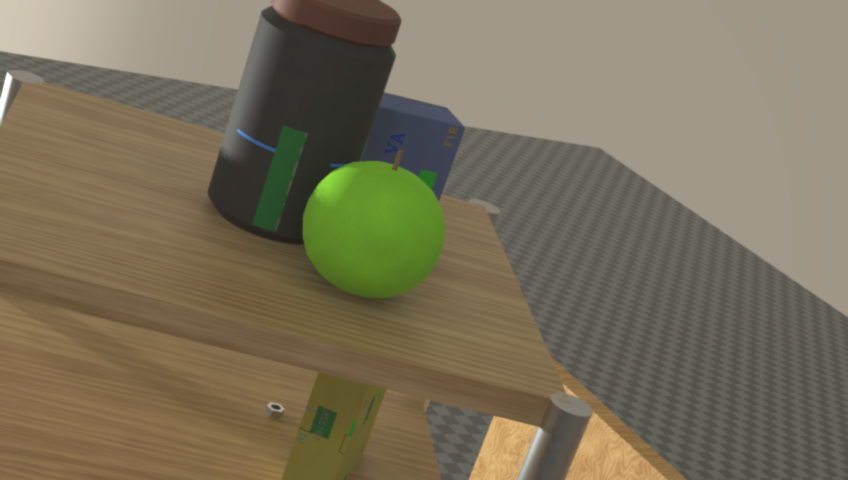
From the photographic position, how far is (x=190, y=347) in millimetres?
905

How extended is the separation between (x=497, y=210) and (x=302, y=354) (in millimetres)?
298

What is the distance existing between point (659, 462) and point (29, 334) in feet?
1.605

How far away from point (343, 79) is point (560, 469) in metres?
0.216

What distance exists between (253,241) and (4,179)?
125 millimetres

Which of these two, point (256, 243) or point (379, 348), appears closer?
point (379, 348)

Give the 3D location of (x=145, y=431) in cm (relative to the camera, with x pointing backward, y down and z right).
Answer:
(-79.3, 10.5, -15.3)

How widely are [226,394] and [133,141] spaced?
16.2cm

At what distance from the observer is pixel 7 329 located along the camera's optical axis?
33.41 inches

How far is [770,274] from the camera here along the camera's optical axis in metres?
5.984

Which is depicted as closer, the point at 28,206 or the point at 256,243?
the point at 28,206

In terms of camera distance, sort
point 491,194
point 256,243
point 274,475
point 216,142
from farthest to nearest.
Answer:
1. point 491,194
2. point 216,142
3. point 274,475
4. point 256,243

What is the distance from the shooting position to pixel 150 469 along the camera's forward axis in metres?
0.760

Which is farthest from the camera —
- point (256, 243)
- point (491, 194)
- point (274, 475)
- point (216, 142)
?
point (491, 194)

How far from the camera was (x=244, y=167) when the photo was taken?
28.84 inches

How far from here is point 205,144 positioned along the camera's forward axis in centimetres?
85.3

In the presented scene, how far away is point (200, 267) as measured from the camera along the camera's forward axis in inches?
26.90

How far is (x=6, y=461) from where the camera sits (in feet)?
2.370

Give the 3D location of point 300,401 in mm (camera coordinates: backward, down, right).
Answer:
(-887, 99, -76)

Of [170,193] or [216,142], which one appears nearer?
[170,193]

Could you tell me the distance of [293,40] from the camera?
2.323 ft

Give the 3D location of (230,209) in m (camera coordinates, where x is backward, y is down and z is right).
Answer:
(-0.741, -0.016, -0.099)

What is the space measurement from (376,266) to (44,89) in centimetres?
27.8
